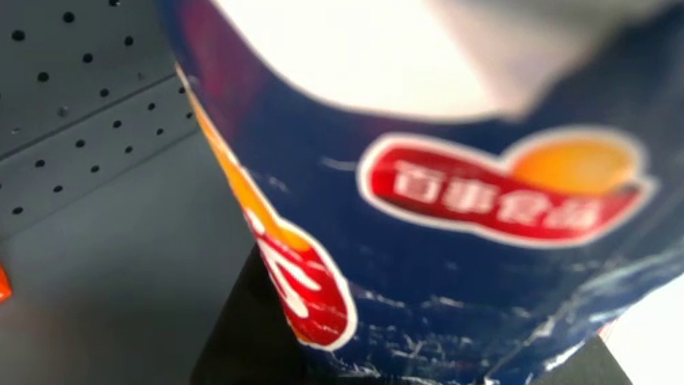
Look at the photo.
Judging from the image, how far is the surface at 136,179 from the surface at 79,339 (centimetres)? 11.3
Judging from the image, how far is the surface at 149,175 from the surface at 153,228 (centimetres)? 4.6
Judging from the image, how far is the surface at 109,243 from the surface at 140,73 (centimetres)? 10.9
What's the depth of the surface at 136,179 in this frame (centimetres)? 31.5
